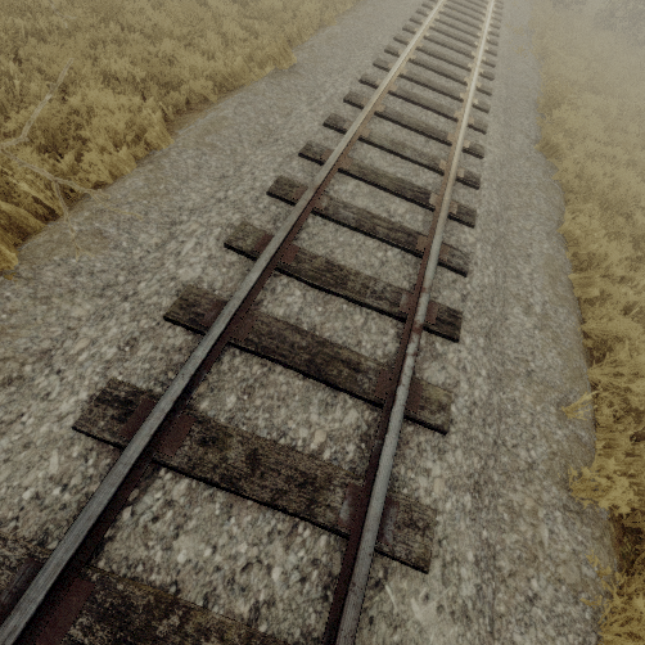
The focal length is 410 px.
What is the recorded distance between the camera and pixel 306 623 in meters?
2.55

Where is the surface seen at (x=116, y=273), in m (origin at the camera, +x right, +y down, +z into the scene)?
(-1.84, -0.47, 3.85)

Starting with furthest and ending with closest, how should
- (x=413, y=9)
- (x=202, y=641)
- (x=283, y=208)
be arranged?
(x=413, y=9) > (x=283, y=208) > (x=202, y=641)

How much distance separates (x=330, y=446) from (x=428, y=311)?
1.70 metres

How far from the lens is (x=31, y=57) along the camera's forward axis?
237 inches

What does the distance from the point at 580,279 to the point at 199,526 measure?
17.6ft

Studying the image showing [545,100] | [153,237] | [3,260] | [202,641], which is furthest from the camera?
[545,100]

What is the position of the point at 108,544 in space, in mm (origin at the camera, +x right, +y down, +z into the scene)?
(-1213, 1258, 2598)

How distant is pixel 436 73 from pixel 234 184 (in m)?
6.13

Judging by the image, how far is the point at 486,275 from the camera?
4.73 metres

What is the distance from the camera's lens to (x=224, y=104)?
20.0 feet

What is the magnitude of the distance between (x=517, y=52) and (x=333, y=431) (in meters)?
13.2

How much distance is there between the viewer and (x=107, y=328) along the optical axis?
3.41 meters

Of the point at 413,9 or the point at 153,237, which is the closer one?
the point at 153,237

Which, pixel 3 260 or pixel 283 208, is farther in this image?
pixel 283 208

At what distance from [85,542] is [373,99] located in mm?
6449

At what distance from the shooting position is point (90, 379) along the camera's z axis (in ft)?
10.2

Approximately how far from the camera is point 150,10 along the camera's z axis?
7337 mm

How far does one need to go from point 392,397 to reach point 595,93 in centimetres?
1389

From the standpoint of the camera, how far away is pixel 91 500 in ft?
8.18

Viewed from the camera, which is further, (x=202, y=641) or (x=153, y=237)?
(x=153, y=237)

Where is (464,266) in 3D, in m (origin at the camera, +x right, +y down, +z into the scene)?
(1.67, -0.66, 4.62)

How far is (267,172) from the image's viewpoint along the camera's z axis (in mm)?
4950
